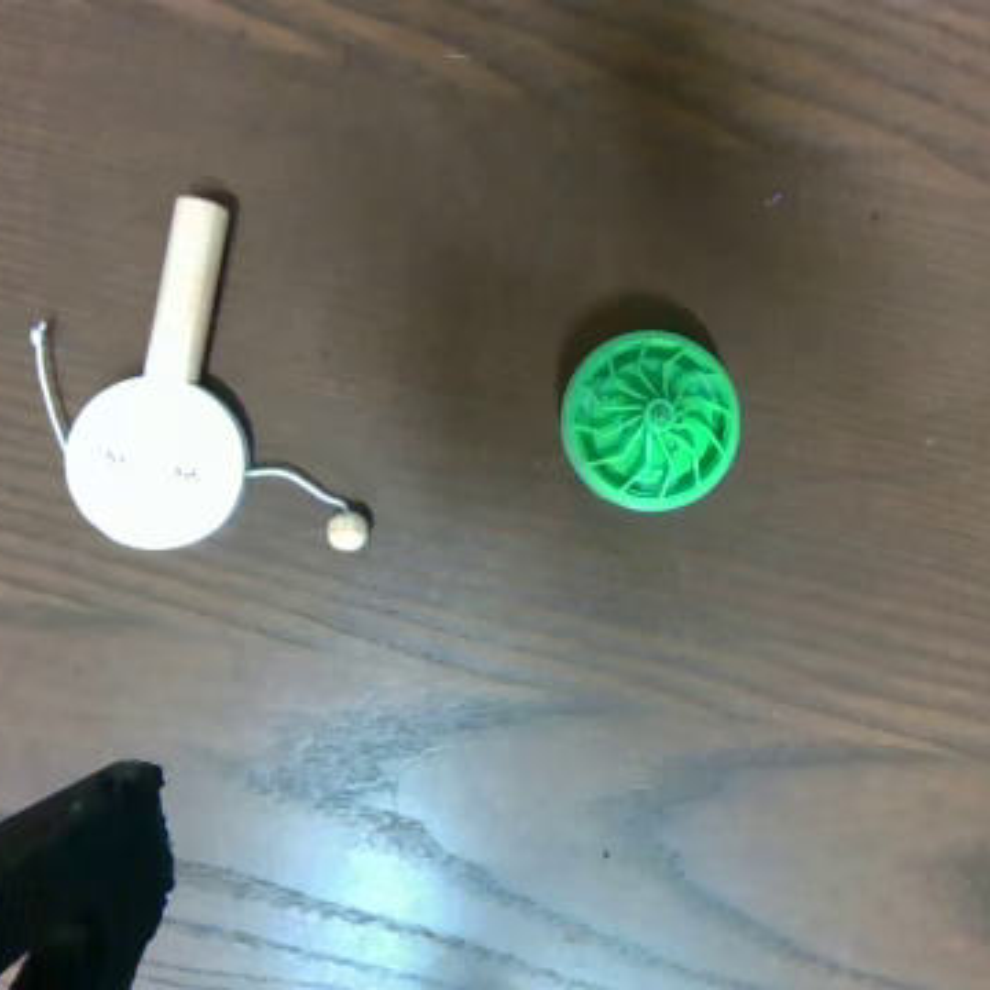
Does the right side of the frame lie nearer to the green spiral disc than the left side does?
Yes

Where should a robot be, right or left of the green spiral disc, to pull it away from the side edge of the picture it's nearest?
Left

